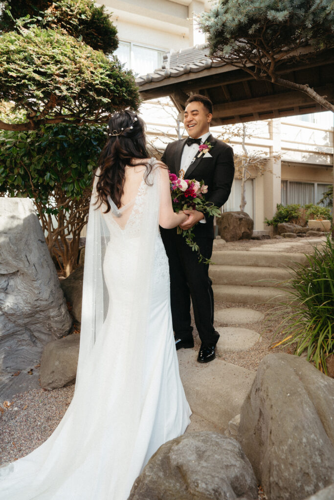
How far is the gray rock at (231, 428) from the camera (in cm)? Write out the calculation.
Endpoints: (239, 414), (236, 440)
Real size ≈ 17.3 cm
Apparent size = sqrt((239 - 236)^2 + (440 - 414)^2) = 26 px
Focal length ≈ 350 px
Depth = focal length * real size / apparent size = 350 * 17.3 / 26 = 232.9 cm
